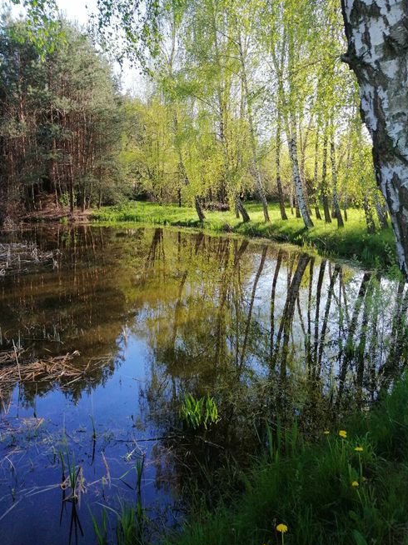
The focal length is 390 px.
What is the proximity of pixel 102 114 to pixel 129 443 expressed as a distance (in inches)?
1097

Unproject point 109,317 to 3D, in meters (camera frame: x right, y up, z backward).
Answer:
(-1.88, -0.88, -7.74)

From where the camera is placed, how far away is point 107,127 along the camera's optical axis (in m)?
28.7

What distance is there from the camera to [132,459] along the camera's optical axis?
3688 millimetres

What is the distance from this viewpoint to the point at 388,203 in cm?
202

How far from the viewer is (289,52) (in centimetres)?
1341

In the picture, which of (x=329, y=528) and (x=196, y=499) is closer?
(x=329, y=528)

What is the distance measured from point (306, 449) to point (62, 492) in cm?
205

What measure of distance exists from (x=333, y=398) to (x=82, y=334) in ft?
14.1

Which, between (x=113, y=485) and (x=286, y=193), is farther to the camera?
(x=286, y=193)

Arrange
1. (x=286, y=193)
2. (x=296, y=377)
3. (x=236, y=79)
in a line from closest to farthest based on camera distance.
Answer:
(x=296, y=377) → (x=236, y=79) → (x=286, y=193)

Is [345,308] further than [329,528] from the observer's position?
Yes

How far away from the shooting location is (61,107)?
24.5 meters

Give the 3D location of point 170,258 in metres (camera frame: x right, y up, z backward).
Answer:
(-1.19, 0.49, -13.72)

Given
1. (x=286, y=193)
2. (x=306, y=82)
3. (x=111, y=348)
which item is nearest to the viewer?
(x=111, y=348)

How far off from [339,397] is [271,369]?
1034 mm

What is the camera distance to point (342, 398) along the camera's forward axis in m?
4.47

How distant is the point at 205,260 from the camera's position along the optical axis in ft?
43.1

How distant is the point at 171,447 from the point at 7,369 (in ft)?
9.23

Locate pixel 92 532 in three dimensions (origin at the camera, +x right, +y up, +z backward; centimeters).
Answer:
(-82, -191, -287)

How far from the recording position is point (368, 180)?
28.0ft

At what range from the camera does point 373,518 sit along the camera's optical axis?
6.42ft

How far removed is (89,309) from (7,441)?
434 cm
